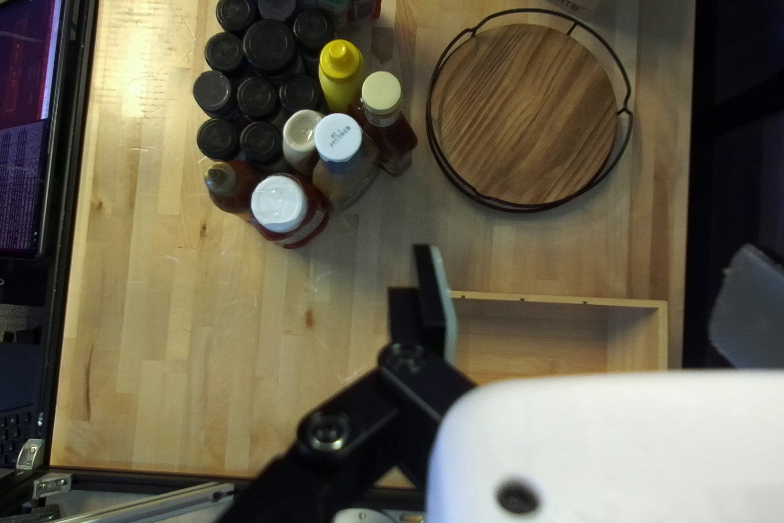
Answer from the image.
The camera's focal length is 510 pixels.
the white lid near (278, 200) aperture needed = 5.5 cm
depth of the narrow wooden box near (529, 334) = 62.7 cm
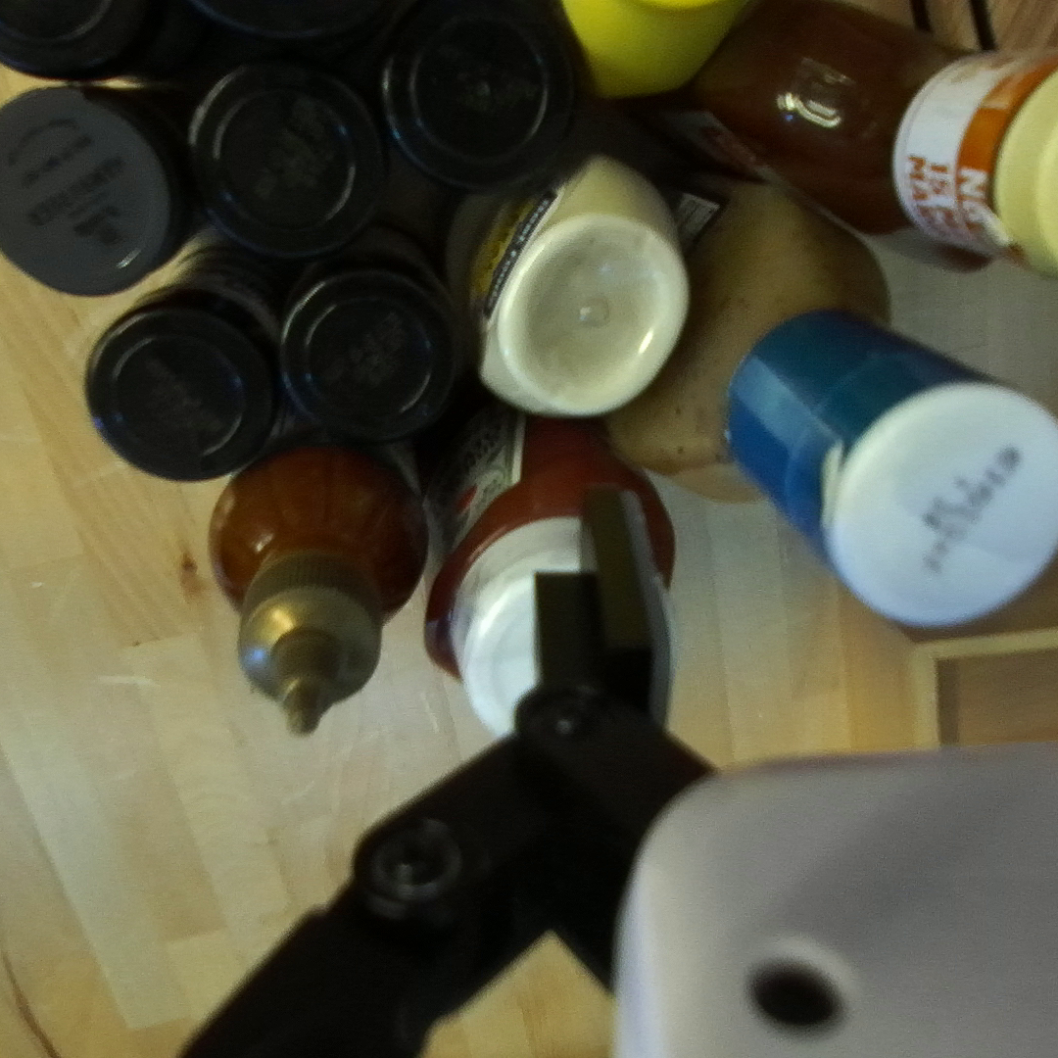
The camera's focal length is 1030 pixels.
the white-capped blue container near (910, 460) aperture needed = 3.9 cm
depth of the brown condiment bottle near (315, 530) = 24.3 cm
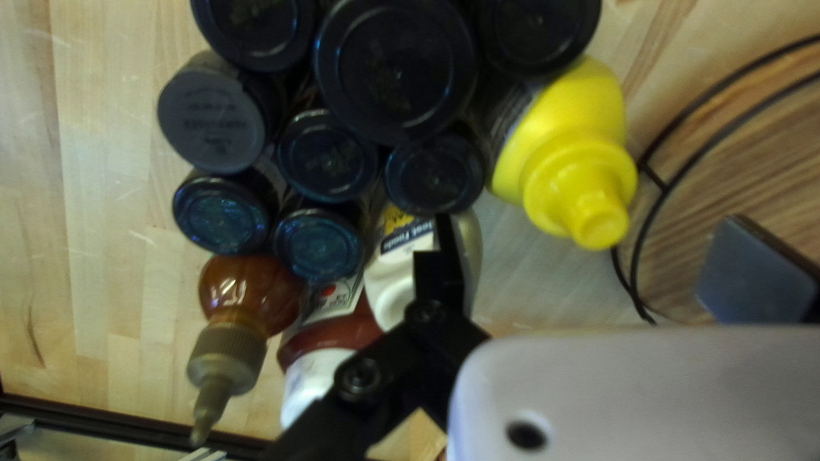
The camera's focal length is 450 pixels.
the yellow squeeze bottle near (553, 125) aperture needed = 5.0 cm
depth of the yellow squeeze bottle near (553, 125) = 16.2 cm
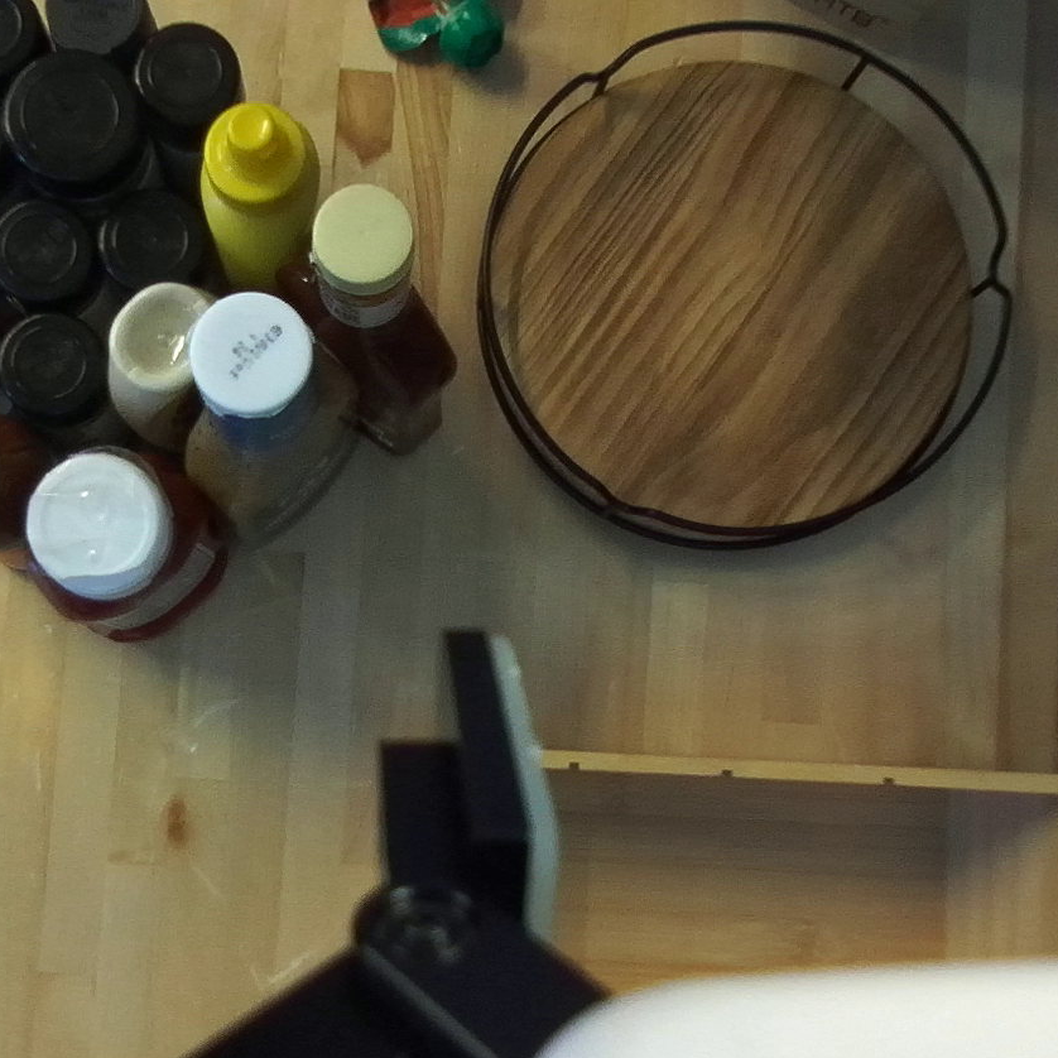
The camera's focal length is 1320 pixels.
depth of the white lid near (96, 513) = 49.3 cm
